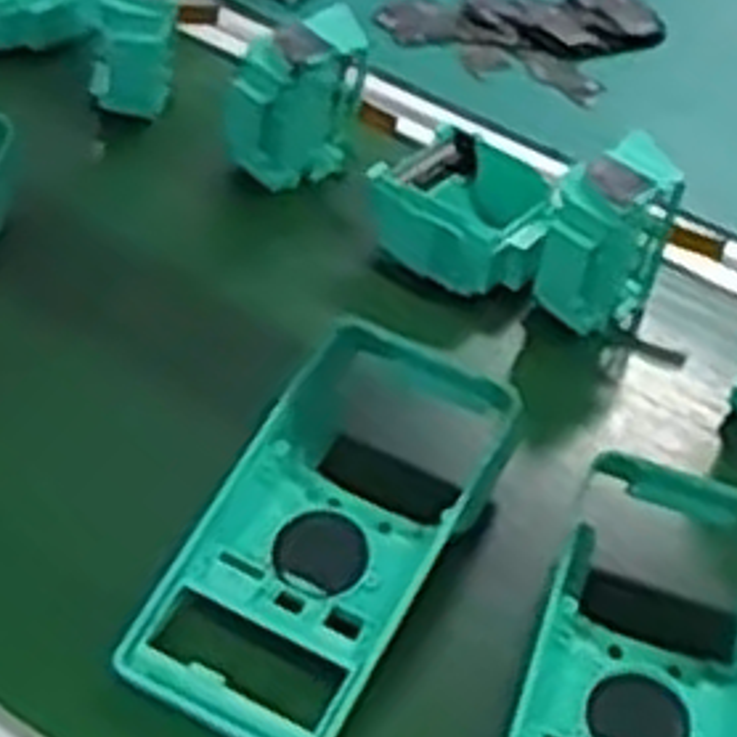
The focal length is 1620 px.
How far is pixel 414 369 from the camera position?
0.681 meters

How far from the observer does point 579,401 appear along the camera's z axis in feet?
2.434

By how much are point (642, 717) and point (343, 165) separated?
0.349 metres

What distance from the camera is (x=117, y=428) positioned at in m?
0.770

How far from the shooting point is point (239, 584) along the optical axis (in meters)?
0.583

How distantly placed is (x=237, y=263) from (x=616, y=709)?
0.321 metres

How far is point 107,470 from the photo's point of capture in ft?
2.528

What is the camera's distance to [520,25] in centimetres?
96.8

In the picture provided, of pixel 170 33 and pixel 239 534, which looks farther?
pixel 170 33

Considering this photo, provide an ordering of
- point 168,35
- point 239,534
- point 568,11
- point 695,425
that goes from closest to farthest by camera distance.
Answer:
point 239,534, point 695,425, point 168,35, point 568,11

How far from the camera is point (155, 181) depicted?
2.654 ft

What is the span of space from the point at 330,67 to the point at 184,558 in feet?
0.951

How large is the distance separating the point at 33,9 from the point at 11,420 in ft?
0.779

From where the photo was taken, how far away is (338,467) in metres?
0.669

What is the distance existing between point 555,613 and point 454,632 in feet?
0.172

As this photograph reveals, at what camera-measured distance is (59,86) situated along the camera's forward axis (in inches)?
33.67

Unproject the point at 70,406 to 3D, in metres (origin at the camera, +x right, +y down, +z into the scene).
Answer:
(-0.140, 0.018, 0.760)

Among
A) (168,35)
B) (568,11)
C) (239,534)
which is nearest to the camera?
(239,534)

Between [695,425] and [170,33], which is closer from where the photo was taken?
[695,425]

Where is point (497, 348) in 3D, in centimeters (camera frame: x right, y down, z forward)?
(5.7, -0.9, 72.9)

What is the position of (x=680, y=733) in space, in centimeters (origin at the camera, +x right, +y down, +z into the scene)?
(10.6, 12.4, 56.4)

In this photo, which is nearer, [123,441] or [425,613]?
[425,613]

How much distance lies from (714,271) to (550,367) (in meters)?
0.095
